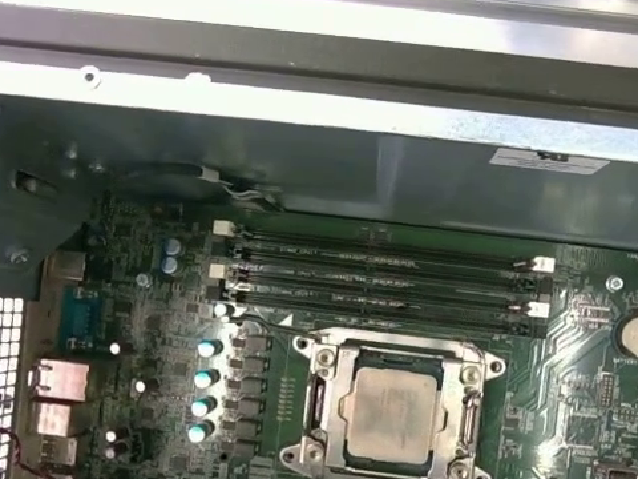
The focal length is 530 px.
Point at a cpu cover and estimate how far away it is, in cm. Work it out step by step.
Pixel: (472, 411)
Endpoints: (304, 402), (478, 423)
Size in pixels = √((478 - 304)² + (423 - 402)²) = 175 px
Physical size ≈ 8.3 cm
Distance from the camera = focal length · physical size / size in pixels = 530 · 8.3 / 175 = 25.1 cm
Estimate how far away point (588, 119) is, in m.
0.11
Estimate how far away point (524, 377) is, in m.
0.25
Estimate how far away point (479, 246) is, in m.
0.25
